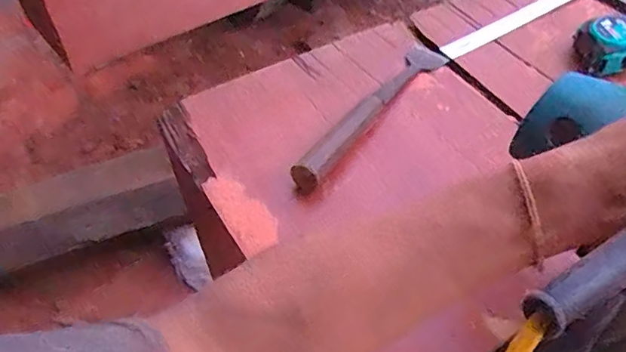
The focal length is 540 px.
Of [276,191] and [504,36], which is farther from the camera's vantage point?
[504,36]

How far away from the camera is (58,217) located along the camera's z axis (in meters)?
1.399

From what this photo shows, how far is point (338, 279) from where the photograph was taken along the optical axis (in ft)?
0.920

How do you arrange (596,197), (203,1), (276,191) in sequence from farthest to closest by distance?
(203,1) → (276,191) → (596,197)

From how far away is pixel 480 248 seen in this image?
275 millimetres

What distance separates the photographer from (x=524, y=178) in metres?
0.264

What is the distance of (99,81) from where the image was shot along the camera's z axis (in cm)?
203.9

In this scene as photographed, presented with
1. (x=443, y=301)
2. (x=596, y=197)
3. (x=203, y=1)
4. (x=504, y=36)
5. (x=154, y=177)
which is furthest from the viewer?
(x=154, y=177)

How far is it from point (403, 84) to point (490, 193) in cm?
40.6

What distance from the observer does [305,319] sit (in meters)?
0.281

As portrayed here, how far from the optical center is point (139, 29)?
1304 mm

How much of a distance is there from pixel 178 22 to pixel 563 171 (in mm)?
1202

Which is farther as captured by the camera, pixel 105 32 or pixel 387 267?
pixel 105 32

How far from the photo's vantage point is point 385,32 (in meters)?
0.718

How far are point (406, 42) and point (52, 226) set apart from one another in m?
1.114

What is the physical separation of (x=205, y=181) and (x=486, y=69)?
39.3 centimetres

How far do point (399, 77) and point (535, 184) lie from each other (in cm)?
42.2

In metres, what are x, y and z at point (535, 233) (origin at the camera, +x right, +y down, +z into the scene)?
(0.110, 0.029, 0.267)

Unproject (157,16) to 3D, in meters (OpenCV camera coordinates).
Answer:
(-0.373, -0.382, 1.288)

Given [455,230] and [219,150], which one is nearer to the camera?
[455,230]

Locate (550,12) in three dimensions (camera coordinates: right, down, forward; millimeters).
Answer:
(333, -229, 755)

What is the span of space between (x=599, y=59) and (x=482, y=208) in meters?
0.489

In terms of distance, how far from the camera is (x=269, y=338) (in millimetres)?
281
